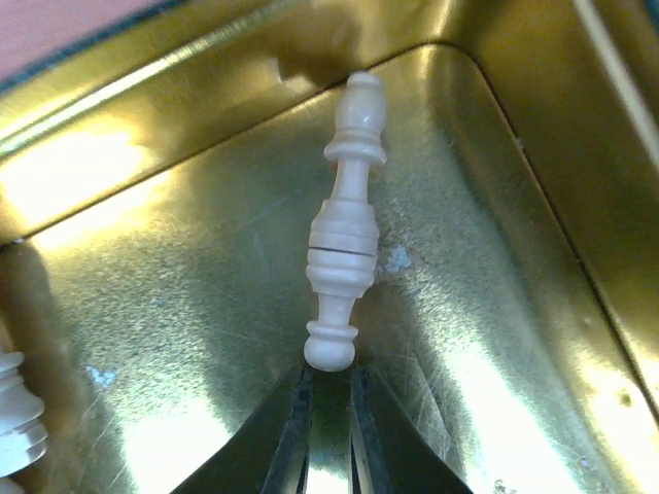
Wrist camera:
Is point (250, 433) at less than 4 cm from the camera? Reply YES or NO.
NO

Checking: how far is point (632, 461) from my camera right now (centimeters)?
9.8 cm

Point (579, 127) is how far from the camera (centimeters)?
7.8 cm

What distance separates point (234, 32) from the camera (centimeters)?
6.7 cm

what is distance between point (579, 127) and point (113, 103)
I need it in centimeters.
8.8 cm

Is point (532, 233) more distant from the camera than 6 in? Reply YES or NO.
NO

